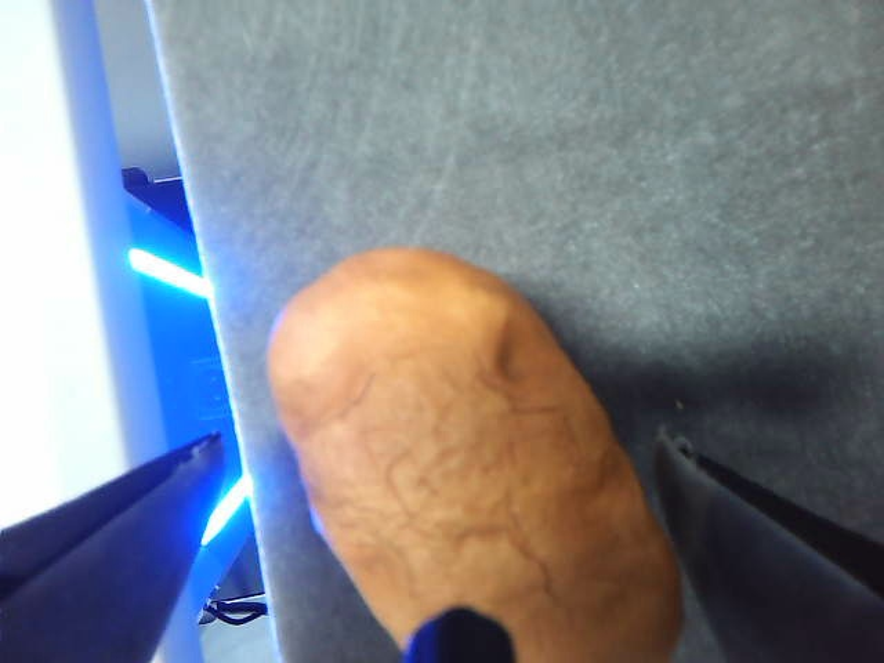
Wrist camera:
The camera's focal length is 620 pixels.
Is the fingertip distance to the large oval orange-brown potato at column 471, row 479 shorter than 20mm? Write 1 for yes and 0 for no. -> 0
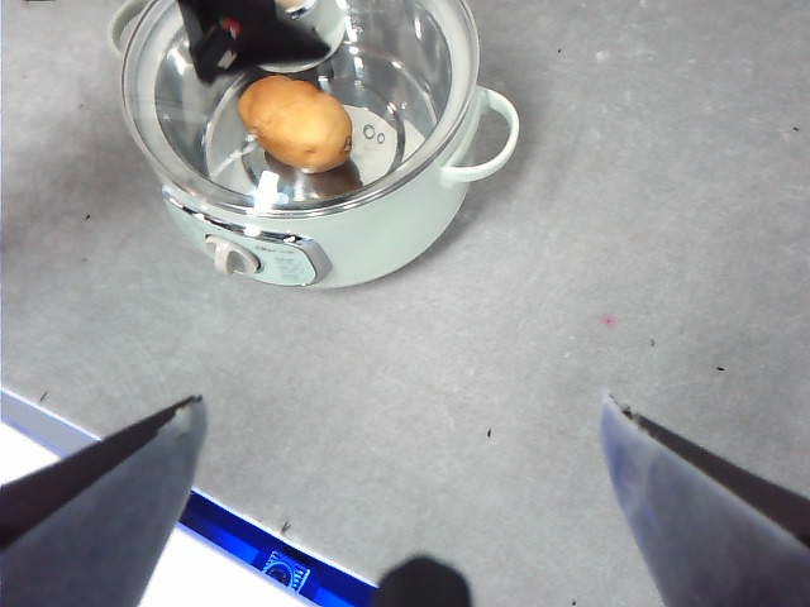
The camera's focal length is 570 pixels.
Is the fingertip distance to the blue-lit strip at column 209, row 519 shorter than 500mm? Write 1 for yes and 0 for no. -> 1
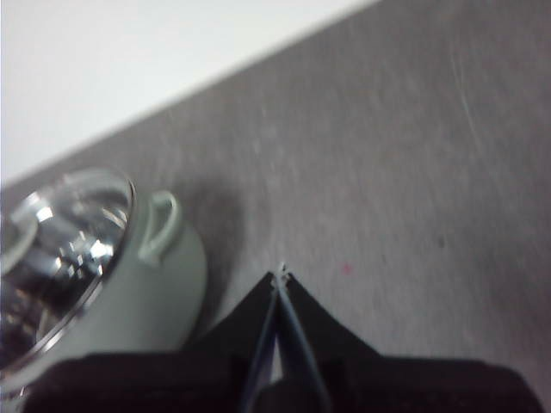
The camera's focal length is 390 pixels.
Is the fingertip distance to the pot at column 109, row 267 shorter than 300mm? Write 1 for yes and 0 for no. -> 1
